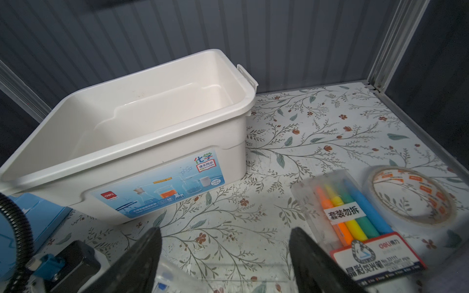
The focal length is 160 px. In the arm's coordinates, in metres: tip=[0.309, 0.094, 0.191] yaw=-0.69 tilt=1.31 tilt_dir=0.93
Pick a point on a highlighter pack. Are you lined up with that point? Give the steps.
Highlighter pack: pixel (352, 233)
Where the gripper would land if lowered straight down: (248, 291)
Error right in the picture ≈ 0.147 m
Error up in the picture ≈ 0.049 m
Picture right, in the arm's axes = (cos(yaw), sin(yaw)) = (cos(-0.69), sin(-0.69)) = (0.771, -0.637)
Picture up, in the arm's axes = (-sin(yaw), cos(yaw)) = (0.637, 0.771)
Move = error right * picture right + error up * picture up = 0.147 * (0.771, -0.637) + 0.049 * (0.637, 0.771) = (0.145, -0.056) m
New position = tip + move = (0.309, 0.094) + (0.145, -0.056) = (0.454, 0.038) m
Length of the move = sqrt(0.145^2 + (-0.056)^2) = 0.155 m
Lined up (within 0.02 m)? 0.155 >= 0.02, so no
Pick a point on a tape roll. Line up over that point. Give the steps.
Tape roll: pixel (411, 200)
Where the gripper would land if lowered straight down: (248, 291)
Error right in the picture ≈ 0.256 m
Error up in the picture ≈ 0.089 m
Picture right, in the arm's axes = (cos(yaw), sin(yaw)) = (cos(-0.69), sin(-0.69)) = (0.771, -0.637)
Picture up, in the arm's axes = (-sin(yaw), cos(yaw)) = (0.637, 0.771)
Move = error right * picture right + error up * picture up = 0.256 * (0.771, -0.637) + 0.089 * (0.637, 0.771) = (0.254, -0.094) m
New position = tip + move = (0.309, 0.094) + (0.254, -0.094) = (0.563, 0.000) m
Length of the move = sqrt(0.254^2 + (-0.094)^2) = 0.271 m
Lined up already (within 0.02 m)? 0.271 >= 0.02, so no
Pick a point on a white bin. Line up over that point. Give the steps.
White bin: pixel (179, 107)
Where the gripper would land if lowered straight down: (248, 291)
Error right in the picture ≈ -0.126 m
Error up in the picture ≈ 0.320 m
Picture right, in the arm's axes = (cos(yaw), sin(yaw)) = (cos(-0.69), sin(-0.69)) = (0.771, -0.637)
Picture up, in the arm's axes = (-sin(yaw), cos(yaw)) = (0.637, 0.771)
Move = error right * picture right + error up * picture up = -0.126 * (0.771, -0.637) + 0.320 * (0.637, 0.771) = (0.107, 0.327) m
New position = tip + move = (0.309, 0.094) + (0.107, 0.327) = (0.416, 0.421) m
Length of the move = sqrt(0.107^2 + 0.327^2) = 0.344 m
Lined up already (within 0.02 m)? 0.344 >= 0.02, so no
